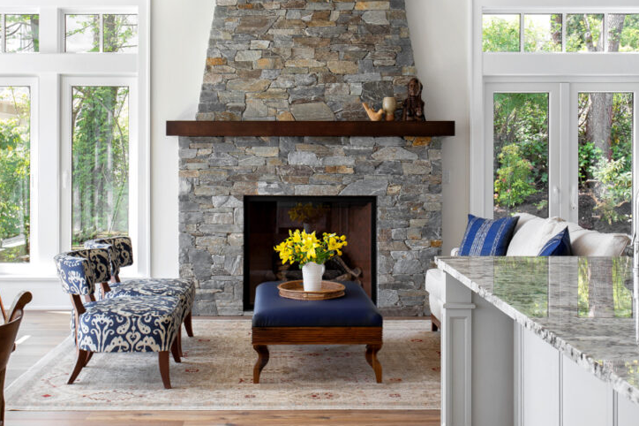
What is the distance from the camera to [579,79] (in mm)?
5912

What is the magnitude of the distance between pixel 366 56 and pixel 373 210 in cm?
134

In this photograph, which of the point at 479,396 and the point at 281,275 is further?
the point at 281,275

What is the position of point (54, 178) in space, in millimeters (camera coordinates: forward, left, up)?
(5961, 2342, 310)

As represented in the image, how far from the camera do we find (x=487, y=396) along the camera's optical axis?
8.41ft

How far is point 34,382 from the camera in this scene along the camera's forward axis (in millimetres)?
3904

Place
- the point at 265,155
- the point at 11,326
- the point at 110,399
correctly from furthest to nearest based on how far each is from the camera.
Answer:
1. the point at 265,155
2. the point at 110,399
3. the point at 11,326

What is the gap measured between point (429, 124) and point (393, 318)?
5.48ft

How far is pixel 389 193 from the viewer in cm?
576

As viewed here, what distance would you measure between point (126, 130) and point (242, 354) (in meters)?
2.59

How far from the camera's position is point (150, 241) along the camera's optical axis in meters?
5.92

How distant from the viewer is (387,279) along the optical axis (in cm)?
578

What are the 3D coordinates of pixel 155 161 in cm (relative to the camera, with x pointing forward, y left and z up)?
(590, 144, 45)

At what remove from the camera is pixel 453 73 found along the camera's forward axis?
231 inches

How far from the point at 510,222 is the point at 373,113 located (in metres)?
1.64

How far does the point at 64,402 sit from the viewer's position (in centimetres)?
357

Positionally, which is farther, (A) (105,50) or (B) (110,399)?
(A) (105,50)

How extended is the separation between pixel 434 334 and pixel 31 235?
11.9 ft

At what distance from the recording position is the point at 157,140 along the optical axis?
19.4ft

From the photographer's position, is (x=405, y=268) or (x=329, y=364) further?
(x=405, y=268)

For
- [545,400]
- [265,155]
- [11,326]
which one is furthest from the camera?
[265,155]

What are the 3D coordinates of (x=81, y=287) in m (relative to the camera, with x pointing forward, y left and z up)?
(3.92, 1.37, -0.43)

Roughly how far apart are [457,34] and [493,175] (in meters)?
1.28
